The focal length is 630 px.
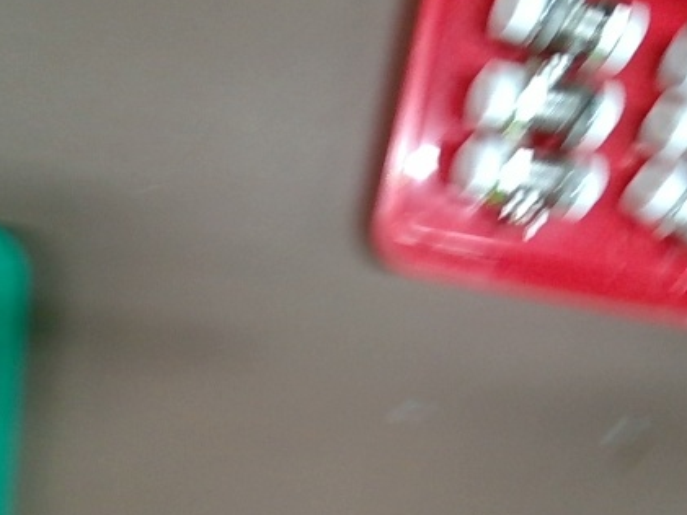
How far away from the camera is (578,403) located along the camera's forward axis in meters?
0.555

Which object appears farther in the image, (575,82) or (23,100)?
(575,82)

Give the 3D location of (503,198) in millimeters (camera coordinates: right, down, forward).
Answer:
(119, -44, 477)

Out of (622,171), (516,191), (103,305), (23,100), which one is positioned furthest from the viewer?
(622,171)

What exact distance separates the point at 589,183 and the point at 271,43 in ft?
0.828

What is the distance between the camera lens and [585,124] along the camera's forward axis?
0.475 m

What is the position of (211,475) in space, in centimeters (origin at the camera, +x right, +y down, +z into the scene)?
(-10.3, 17.0, 48.2)

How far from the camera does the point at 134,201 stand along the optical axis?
1.433 feet

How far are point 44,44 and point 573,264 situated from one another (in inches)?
16.68

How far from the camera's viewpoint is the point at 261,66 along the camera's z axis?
444 mm

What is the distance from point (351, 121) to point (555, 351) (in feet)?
0.858

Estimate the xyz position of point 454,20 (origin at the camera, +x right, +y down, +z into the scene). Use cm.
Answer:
(8.0, -17.1, 47.0)

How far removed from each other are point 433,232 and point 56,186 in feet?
0.889

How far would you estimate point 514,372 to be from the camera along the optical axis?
533 mm

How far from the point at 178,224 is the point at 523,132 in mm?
259

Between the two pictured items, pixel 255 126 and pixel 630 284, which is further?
pixel 630 284

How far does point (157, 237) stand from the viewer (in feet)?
1.457

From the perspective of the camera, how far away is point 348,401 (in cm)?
50.0

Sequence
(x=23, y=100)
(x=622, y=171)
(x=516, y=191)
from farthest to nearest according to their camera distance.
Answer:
(x=622, y=171) → (x=516, y=191) → (x=23, y=100)

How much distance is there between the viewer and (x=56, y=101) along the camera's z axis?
1.362 ft

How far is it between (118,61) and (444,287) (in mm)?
288

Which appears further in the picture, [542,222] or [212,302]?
[542,222]

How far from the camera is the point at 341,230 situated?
0.476 m
